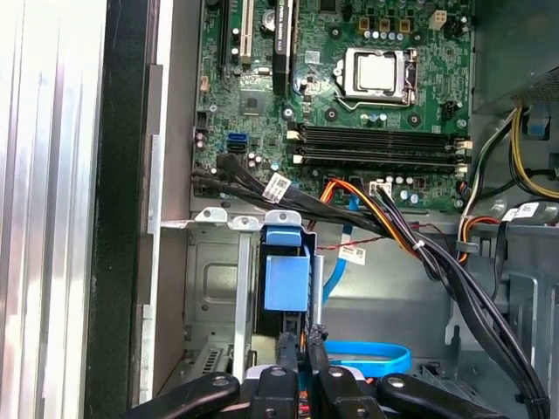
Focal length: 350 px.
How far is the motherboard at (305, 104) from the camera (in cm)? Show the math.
Physical size ≈ 24.4 cm
Edges: (198, 104), (468, 106)
Size in the image = √((468 - 198)² + (106 - 104)²) = 270 px
Depth = focal length · physical size / size in the image = 350 · 24.4 / 270 = 31.6 cm
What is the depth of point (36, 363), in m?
0.319
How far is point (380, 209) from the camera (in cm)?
25.6
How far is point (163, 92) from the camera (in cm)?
15.6
